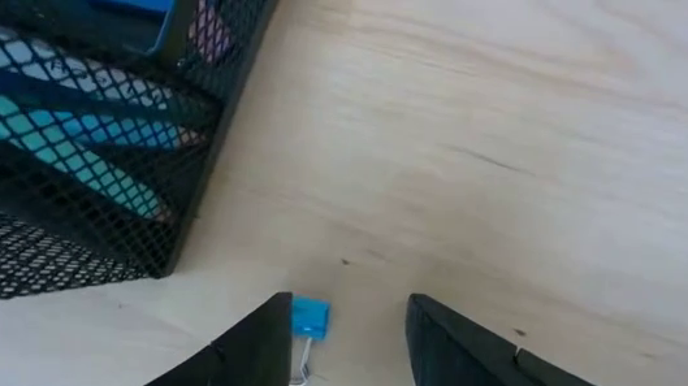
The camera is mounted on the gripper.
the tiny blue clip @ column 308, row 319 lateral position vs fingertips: Left: 1.1 cm.
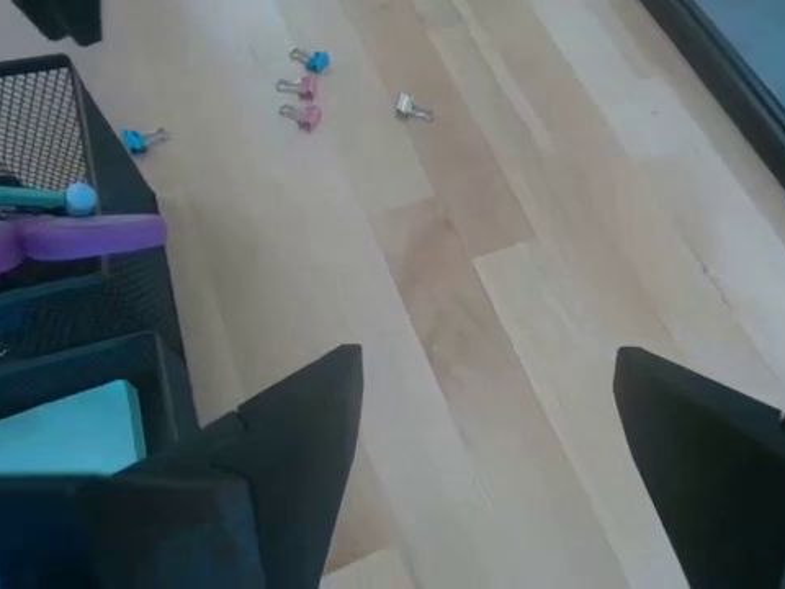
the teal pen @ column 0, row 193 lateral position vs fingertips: Left: 17.4 cm.
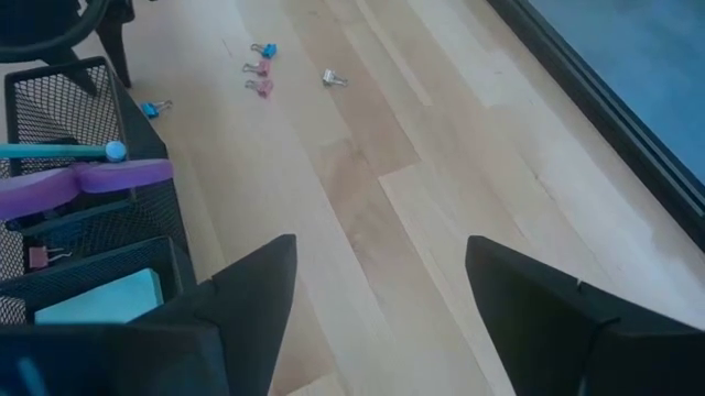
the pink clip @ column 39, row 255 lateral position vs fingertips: Left: 23.1 cm.
